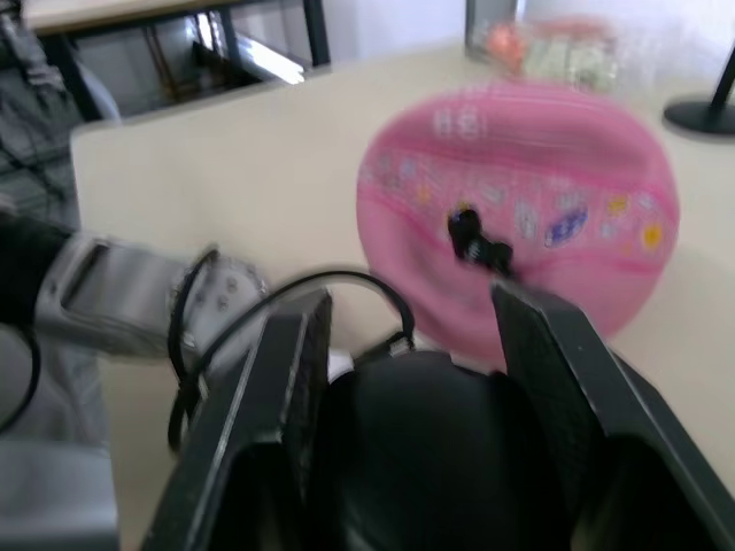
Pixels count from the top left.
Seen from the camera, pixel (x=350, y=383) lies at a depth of 7.7 centimetres.
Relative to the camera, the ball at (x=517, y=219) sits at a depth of 24.1 centimetres.
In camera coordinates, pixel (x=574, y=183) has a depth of 21.9 centimetres.
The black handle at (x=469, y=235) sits 23.7 centimetres from the camera.
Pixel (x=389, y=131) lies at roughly 26.7 centimetres from the camera.
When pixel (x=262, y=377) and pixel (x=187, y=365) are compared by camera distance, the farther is pixel (x=187, y=365).
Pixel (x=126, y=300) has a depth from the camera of 23.1 centimetres.
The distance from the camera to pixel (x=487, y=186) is 25.1 centimetres.
